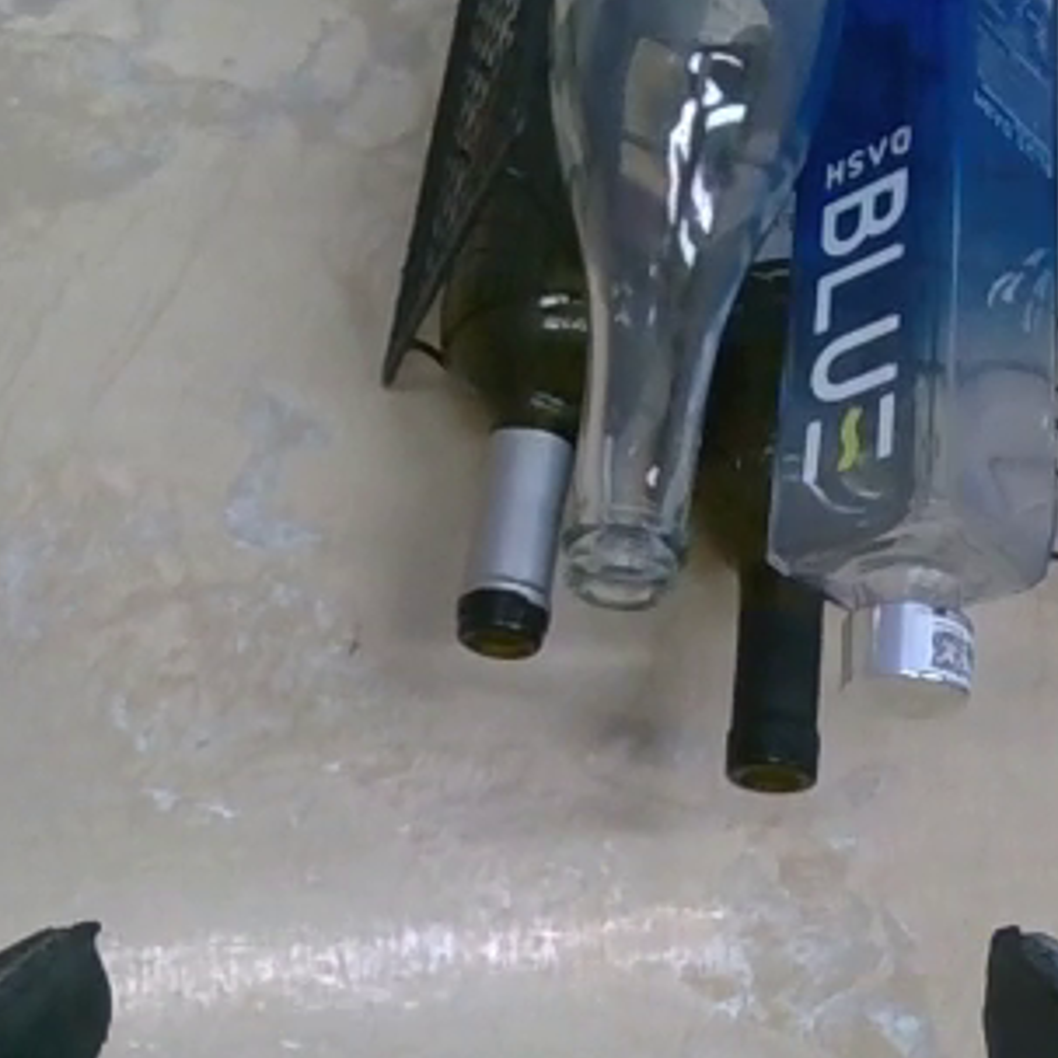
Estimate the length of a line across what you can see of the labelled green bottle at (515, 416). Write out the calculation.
Physical size ≈ 16.6 cm
Endpoints: (515, 144), (515, 658)
Size in pixels = 658 - 144 = 514 px
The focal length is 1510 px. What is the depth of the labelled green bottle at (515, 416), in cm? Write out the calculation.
Depth = focal length * physical size / size in pixels = 1510 * 16.6 / 514 = 48.8 cm
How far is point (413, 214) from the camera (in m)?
0.547
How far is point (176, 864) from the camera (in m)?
0.457
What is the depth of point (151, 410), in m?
0.488
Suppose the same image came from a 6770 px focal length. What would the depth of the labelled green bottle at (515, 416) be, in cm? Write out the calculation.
Depth = focal length * physical size / size in pixels = 6770 * 16.6 / 514 = 218.6 cm
